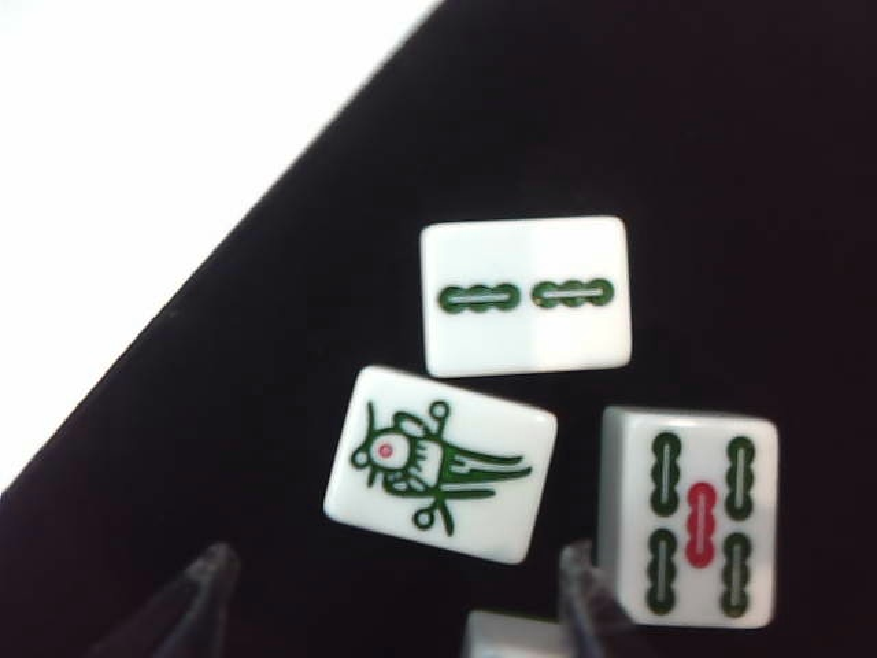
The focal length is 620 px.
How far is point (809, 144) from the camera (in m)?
0.16
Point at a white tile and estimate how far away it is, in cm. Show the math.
Pixel: (440, 466)
Opposite edges: (340, 439), (541, 491)
Span in the image = sqrt((541 - 340)**2 + (491 - 439)**2) = 208 px
True span ~ 4.4 cm
Depth = focal length * true span / span in the image = 620 * 4.4 / 208 = 13.1 cm
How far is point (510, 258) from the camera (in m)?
0.13
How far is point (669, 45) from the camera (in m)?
0.16
